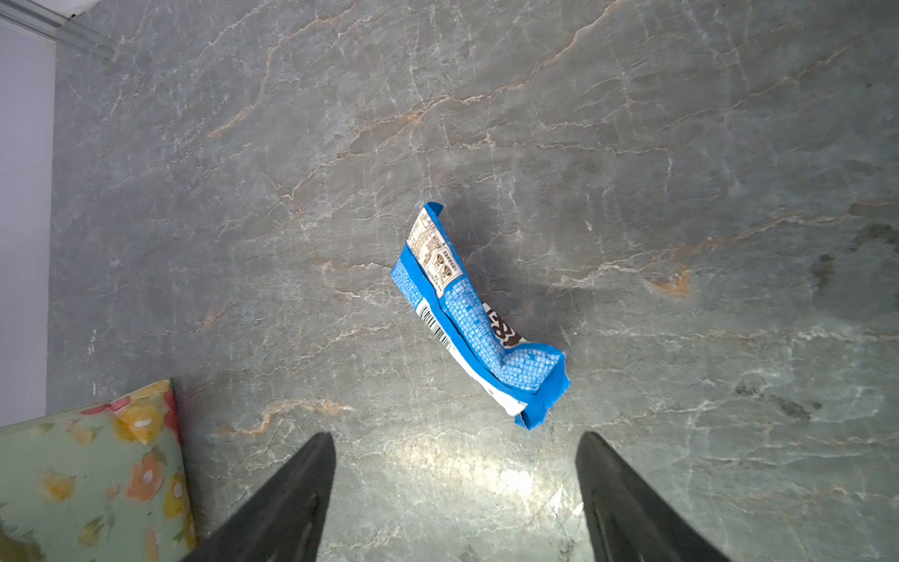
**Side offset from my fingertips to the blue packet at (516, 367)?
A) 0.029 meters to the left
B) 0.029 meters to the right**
B

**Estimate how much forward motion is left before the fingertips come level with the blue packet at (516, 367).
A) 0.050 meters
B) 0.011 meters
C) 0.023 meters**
A

